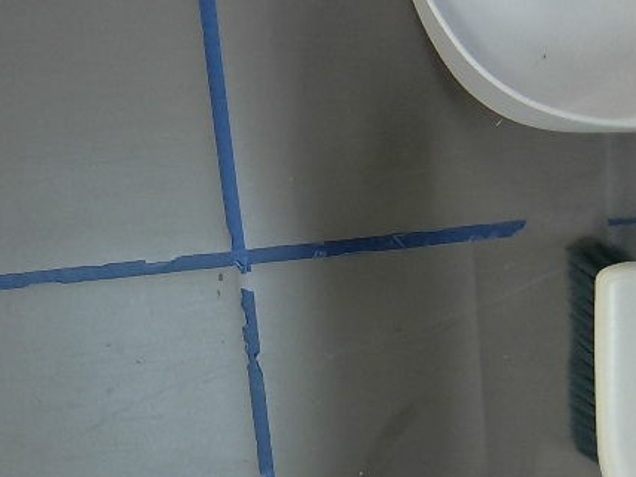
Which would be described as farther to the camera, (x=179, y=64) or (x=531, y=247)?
(x=531, y=247)

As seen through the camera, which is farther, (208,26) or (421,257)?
(421,257)

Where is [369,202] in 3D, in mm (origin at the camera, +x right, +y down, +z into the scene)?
(33, -23, 451)

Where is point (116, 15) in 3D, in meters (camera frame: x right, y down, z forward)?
(-0.123, -0.136, 0.422)

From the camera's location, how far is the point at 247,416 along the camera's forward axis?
475mm

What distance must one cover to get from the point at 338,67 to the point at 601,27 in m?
0.16

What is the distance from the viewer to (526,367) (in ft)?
1.56

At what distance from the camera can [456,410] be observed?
47.8 cm

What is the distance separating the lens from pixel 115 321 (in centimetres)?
46.0

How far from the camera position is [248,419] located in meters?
0.47

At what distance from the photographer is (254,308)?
46.2 cm

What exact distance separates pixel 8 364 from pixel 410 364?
275mm

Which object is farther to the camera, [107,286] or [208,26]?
[107,286]

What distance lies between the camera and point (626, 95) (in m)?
0.44

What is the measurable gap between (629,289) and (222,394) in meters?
0.27

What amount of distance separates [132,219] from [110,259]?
0.03 meters

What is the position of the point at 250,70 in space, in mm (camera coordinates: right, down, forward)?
(-42, -104, 433)

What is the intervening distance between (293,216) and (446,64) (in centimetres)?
13.3

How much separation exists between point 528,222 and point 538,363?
96mm

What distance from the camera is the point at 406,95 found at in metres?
0.44

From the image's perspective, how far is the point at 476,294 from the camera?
46.5cm
